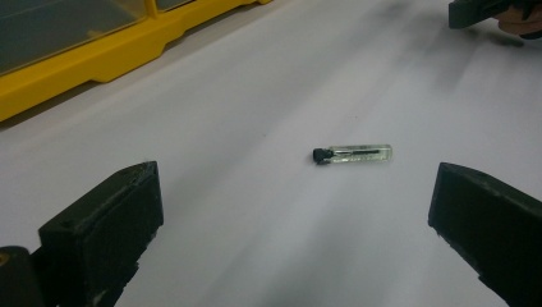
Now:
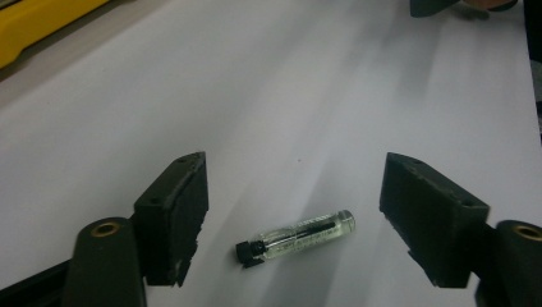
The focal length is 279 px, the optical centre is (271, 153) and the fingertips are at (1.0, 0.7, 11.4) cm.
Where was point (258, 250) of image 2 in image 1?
[328, 154]
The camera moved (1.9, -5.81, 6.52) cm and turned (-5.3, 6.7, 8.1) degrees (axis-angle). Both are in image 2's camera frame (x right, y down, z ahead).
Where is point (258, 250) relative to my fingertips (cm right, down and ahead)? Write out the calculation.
Same point in image 1: (328, 154)
Lens distortion: small
Without the rotation = (328, 154) rotated by (5.3, -6.7, -8.1) degrees = (293, 123)
Disparity in y = 123 − 250 = -127 px
Pixels from centre = 123 − 153 = -30 px
Depth = (focal length × move down − pixels from centre × move ahead) / disparity = (279 × (-5.81) − (-30) × 6.52) / (-127) = (-1620.99 − (-195.6)) / (-127) = -1425.39 / (-127) = 11.2 cm
Right of the camera = (x − centre x) × depth / focal length = (258 − 271) × 11.2 / 279 = -0.5 cm
Down from the camera = (y − centre y) × depth / focal length = (250 − 153) × 11.2 / 279 = 3.9 cm
From the fingertips = (right, down, depth) − fingertips = (-0.5, 3.9, 11.2) − (1.0, 0.7, 11.4) = (-1.5, 3.2, -0.2) cm
Between the fingers? no
